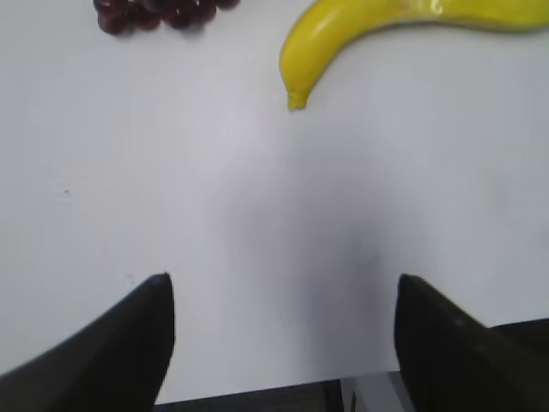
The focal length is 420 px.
<question>camera to the spot at 85,118 distance pls
(in m) Answer in a sentence.</question>
<answer>That's 0.288 m.</answer>
<question>How far is it from the spot at 545,231 over to the spot at 344,130? (in m) Tell me briefly.</question>
<answer>Somewhere around 0.160 m.</answer>
<question>If I'm looking through this camera, how far away is the spot at 545,231? (in m) Answer in a sentence.</question>
<answer>I'd estimate 0.300 m.</answer>
<question>what is distance between the spot at 83,114 and the spot at 508,166
(in m) Tell me briefly.</question>
<answer>Somewhere around 0.293 m.</answer>
<question>What is the depth value of the spot at 508,166? (in m) Tell me briefly.</question>
<answer>Close to 0.296 m.</answer>
<question>how about the spot at 140,221, is it farther than 0.1 m from the camera
(yes/no)</question>
<answer>yes</answer>
<question>The spot at 85,118 from the spot at 140,221, distance? (in m) Tell me briefly.</question>
<answer>About 0.079 m, straight-line.</answer>
<question>I want to know how far the spot at 83,114 is from the camera. (in m) Answer in a sentence.</question>
<answer>I'd say 0.287 m.</answer>
